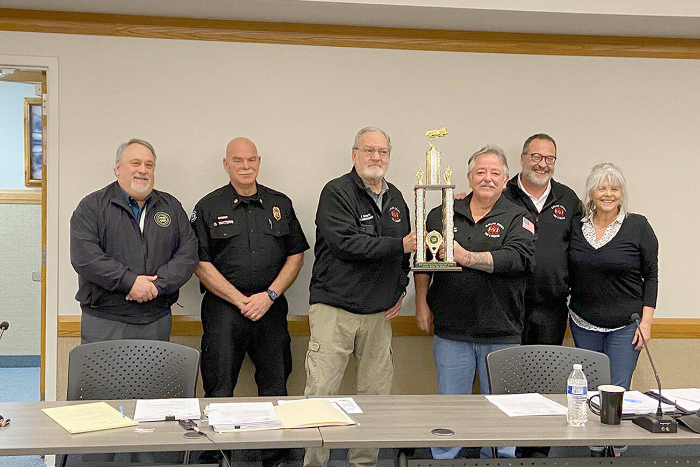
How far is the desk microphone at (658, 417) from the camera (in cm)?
211.7
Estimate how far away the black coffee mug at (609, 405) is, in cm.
217.2
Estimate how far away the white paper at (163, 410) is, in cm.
223.0
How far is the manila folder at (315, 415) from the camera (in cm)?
218.6
